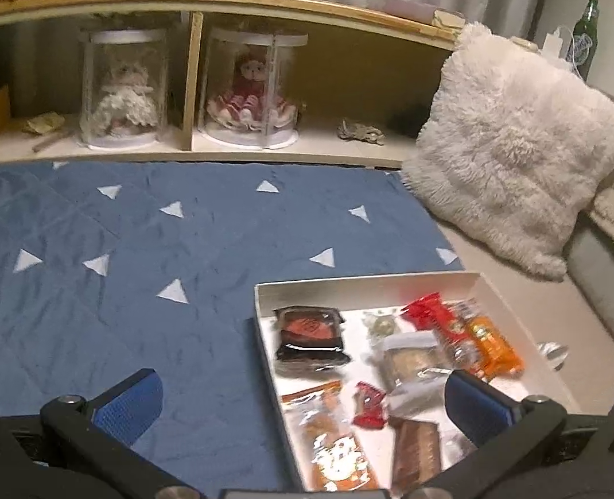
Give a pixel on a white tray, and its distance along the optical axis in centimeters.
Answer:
[362,282], 52.2 centimeters

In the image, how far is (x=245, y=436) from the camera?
37.8 cm

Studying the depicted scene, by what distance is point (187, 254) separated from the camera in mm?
544

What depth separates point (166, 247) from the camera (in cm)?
54.3

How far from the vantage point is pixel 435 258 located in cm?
64.6

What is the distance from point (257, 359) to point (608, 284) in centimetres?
63.0

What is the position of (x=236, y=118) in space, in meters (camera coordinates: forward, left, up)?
(0.770, 0.130, 0.245)

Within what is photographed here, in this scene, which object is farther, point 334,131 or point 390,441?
point 334,131

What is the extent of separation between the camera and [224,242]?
0.58m

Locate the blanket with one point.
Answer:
(104,268)

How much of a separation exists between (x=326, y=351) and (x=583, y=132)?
0.57 m

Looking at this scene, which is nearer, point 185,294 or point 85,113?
point 185,294

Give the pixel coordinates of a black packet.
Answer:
[310, 333]

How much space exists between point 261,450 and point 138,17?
698mm

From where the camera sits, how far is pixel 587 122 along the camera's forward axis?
1.960 feet

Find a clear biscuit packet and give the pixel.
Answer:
(411, 360)

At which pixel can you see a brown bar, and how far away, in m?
(413, 452), 0.371 m

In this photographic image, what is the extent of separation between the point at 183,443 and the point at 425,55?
1.02 metres

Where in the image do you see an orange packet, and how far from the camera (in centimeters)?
[494, 343], 48.7 centimeters

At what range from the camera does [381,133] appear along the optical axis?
90.2 cm

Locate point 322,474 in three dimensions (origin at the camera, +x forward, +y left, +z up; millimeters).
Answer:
(331, -14, -191)

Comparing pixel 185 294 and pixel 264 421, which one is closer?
pixel 264 421

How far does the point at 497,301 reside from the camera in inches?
21.14
